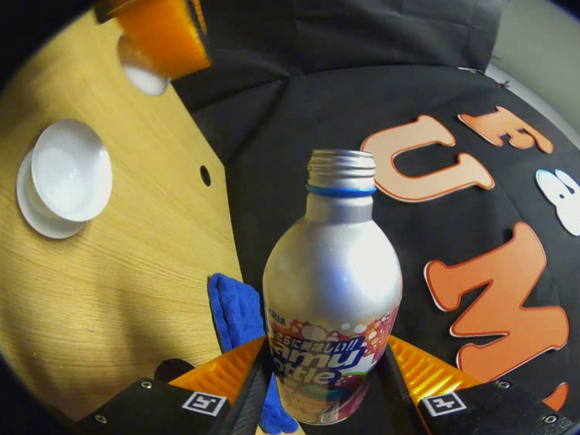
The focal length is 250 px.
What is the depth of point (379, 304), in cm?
9.0
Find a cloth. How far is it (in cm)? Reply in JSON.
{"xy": [233, 297], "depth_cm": 37.6}
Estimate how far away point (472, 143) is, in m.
0.57
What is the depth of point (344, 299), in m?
0.09
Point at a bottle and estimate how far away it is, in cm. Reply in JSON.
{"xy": [333, 278], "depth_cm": 8.6}
